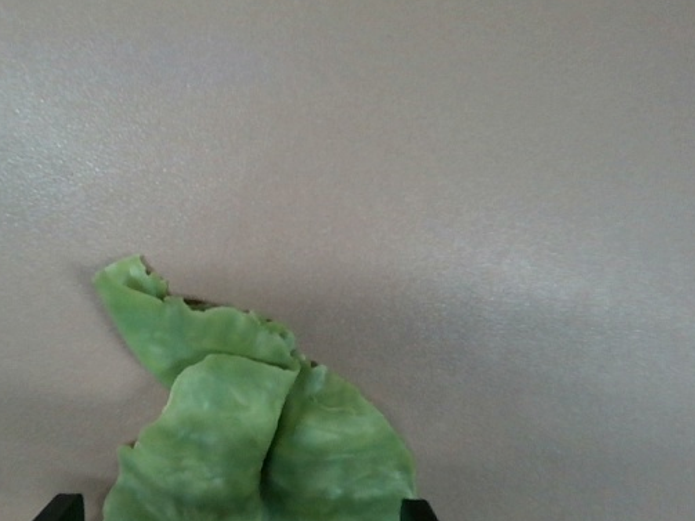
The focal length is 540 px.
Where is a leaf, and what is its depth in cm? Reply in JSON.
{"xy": [260, 516], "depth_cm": 17.9}
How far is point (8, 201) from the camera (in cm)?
16.3
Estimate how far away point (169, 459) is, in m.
0.169
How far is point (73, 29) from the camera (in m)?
0.157
